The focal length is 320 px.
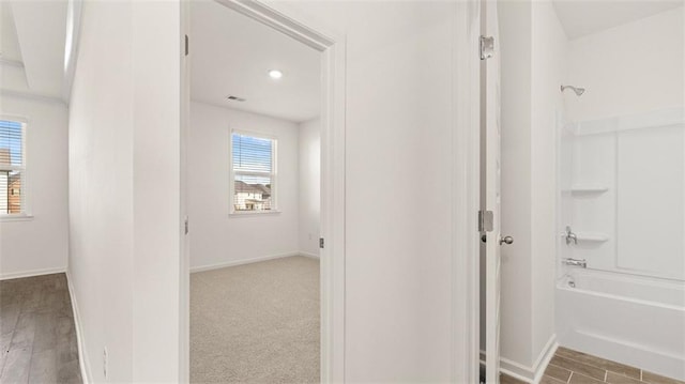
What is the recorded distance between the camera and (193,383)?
193 centimetres

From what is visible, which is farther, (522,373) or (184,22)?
(522,373)

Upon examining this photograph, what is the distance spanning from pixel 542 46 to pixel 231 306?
3507mm

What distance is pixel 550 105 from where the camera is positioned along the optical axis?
2.44 metres

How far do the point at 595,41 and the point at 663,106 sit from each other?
81 centimetres

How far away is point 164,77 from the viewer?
854 mm

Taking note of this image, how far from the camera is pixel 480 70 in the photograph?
1.49 m

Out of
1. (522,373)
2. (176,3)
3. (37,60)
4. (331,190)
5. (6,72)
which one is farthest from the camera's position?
(6,72)

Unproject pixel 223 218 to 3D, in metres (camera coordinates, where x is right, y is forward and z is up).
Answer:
(-1.93, 5.11, -0.43)

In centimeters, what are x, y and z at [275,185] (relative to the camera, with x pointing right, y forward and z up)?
(-124, 588, 12)

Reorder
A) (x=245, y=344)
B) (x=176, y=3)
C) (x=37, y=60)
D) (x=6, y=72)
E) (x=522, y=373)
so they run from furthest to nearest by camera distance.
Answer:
1. (x=6, y=72)
2. (x=37, y=60)
3. (x=245, y=344)
4. (x=522, y=373)
5. (x=176, y=3)

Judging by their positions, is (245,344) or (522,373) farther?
(245,344)

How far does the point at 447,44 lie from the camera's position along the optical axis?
5.01ft

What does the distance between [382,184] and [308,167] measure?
462cm

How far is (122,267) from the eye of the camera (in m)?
0.97

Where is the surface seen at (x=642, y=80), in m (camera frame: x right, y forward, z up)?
(2.55, 2.69, 0.95)

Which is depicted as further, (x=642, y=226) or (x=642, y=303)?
(x=642, y=226)

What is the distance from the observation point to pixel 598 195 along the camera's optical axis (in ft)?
9.41

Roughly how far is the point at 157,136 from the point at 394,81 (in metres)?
1.07

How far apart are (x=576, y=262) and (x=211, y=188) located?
4723 mm

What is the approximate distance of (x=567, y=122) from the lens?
9.78 feet

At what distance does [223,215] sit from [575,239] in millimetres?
4622

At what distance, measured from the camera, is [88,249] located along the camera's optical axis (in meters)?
2.04
